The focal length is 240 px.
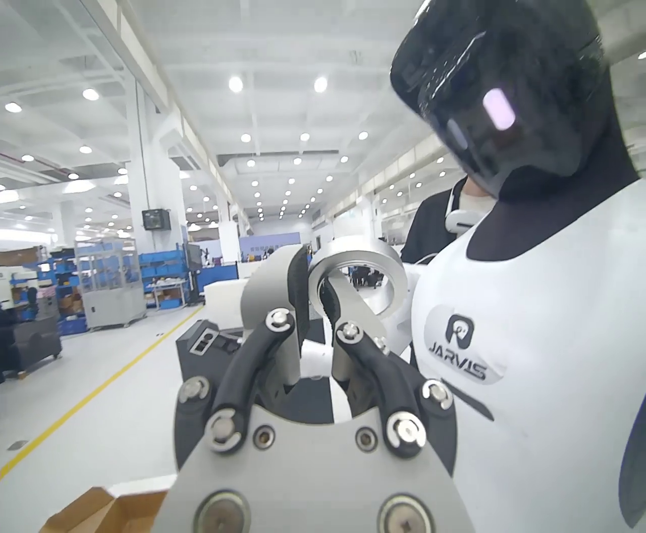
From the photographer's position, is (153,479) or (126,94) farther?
(126,94)

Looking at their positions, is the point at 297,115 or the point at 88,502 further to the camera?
the point at 297,115

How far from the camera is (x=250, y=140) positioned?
255.20 inches

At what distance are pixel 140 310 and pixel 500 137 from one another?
680.5 cm

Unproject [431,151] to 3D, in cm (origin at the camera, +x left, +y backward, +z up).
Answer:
(-331.7, -676.4, 338.2)

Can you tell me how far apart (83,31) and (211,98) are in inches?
91.05

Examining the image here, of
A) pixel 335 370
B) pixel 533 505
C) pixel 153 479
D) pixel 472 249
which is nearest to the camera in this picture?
pixel 335 370

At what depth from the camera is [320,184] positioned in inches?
333.53

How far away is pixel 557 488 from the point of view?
0.161 metres

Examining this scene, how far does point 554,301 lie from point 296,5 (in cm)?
505.2

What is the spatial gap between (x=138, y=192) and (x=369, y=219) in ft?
22.164

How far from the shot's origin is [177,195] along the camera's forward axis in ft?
18.953

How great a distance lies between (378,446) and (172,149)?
23.917ft

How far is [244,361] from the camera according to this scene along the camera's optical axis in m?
0.076

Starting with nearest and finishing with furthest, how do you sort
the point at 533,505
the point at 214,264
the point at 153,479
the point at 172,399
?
the point at 533,505 → the point at 153,479 → the point at 172,399 → the point at 214,264

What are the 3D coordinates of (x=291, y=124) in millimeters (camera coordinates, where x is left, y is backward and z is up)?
(604, -6044, 3687)

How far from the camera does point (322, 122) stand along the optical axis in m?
6.095

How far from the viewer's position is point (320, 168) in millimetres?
7901

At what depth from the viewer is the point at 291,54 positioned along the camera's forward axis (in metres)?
4.138

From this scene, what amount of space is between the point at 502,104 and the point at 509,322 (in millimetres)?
197

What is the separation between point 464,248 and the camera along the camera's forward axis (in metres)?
0.294

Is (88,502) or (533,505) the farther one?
(88,502)

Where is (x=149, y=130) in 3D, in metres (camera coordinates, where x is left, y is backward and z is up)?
(3.432, -4.770, 2.880)
